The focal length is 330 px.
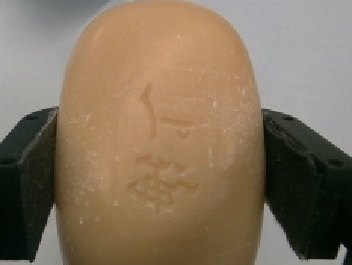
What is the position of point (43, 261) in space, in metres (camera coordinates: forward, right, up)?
(0.165, -0.071, -0.068)

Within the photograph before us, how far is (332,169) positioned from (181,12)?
5.1cm

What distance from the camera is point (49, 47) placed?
7.92 inches

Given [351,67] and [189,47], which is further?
[351,67]

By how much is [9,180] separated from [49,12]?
0.176m

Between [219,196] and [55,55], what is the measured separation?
0.163m

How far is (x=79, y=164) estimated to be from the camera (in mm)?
75

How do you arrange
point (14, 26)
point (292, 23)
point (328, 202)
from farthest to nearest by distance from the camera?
point (292, 23)
point (14, 26)
point (328, 202)

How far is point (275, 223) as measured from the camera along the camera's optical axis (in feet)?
0.611

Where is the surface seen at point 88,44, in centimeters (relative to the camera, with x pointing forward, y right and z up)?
(8.3, -2.3, 2.3)

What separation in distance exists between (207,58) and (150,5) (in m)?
0.022

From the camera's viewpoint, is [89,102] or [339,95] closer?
[89,102]

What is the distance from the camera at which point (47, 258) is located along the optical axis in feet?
0.544

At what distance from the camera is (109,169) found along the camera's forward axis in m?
0.073

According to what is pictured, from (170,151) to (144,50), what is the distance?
2.5 centimetres

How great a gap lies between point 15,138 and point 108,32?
1.38 inches

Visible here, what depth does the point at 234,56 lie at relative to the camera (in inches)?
3.35

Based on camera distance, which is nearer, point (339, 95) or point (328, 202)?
point (328, 202)

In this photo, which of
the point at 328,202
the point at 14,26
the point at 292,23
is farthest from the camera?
the point at 292,23

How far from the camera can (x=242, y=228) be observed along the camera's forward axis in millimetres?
81

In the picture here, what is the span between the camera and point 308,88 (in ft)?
0.696

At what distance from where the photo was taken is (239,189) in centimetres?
8.0

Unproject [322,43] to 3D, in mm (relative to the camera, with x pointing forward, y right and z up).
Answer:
(222, 92, 57)
